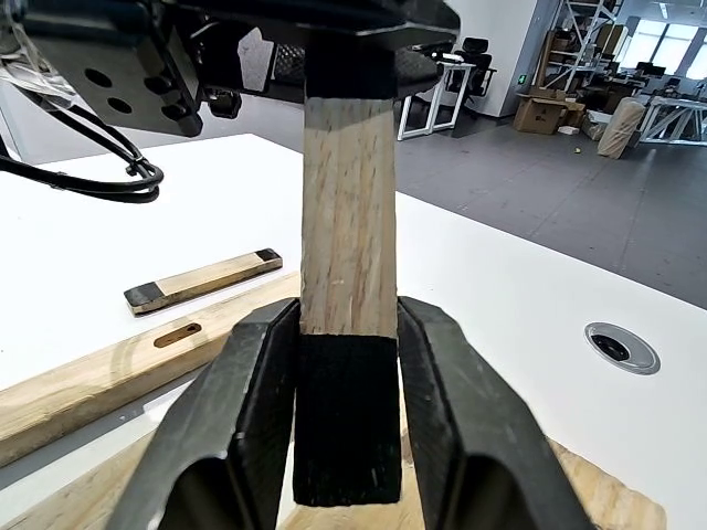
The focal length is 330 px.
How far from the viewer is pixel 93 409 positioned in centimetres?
19.5

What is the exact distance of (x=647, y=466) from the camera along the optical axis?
0.692ft

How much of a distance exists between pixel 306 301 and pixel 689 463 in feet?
0.942

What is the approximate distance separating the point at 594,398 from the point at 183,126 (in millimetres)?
311

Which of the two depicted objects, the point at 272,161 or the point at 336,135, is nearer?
the point at 336,135

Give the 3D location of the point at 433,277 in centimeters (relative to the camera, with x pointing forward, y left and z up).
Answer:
(35.6, -8.8, 0.8)

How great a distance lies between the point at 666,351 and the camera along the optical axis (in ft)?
0.974

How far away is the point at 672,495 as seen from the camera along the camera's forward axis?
19.7 centimetres

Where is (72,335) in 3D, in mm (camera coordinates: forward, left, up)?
(254, 211, -38)

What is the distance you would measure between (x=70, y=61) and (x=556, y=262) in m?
0.450

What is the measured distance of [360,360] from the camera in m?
0.090

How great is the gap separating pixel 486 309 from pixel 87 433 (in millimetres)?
316

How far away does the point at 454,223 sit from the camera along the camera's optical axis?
1.524 feet

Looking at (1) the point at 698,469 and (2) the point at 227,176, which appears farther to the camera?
(2) the point at 227,176

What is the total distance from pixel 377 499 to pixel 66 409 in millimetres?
192

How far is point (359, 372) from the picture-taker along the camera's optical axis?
0.294 ft

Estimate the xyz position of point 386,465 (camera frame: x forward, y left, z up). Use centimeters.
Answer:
(8.7, -0.9, -4.7)

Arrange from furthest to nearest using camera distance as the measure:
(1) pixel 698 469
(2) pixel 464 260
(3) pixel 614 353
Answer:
(2) pixel 464 260 → (3) pixel 614 353 → (1) pixel 698 469

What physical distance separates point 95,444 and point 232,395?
0.633 ft

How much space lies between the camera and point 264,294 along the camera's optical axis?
0.275m

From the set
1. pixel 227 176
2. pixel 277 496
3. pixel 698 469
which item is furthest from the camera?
pixel 227 176

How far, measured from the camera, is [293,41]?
100 mm

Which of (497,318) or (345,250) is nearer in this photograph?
(345,250)
